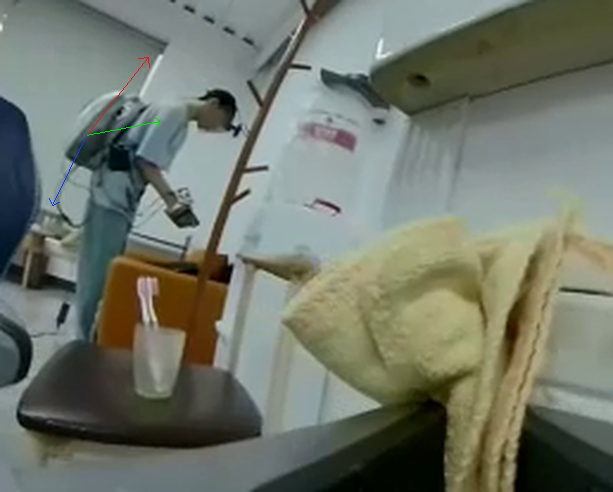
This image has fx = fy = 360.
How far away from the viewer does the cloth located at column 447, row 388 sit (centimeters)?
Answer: 9.4 cm
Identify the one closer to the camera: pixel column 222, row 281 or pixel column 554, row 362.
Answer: pixel column 554, row 362
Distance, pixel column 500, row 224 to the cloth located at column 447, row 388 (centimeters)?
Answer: 6.9 cm
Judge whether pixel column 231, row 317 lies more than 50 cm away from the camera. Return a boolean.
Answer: true
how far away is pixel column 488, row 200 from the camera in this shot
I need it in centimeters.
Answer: 13.3 cm
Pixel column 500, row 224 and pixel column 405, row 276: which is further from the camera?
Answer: pixel column 500, row 224
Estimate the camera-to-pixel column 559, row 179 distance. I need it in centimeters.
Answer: 10.4 cm
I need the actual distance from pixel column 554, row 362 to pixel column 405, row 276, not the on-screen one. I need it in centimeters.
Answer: 5.7 cm
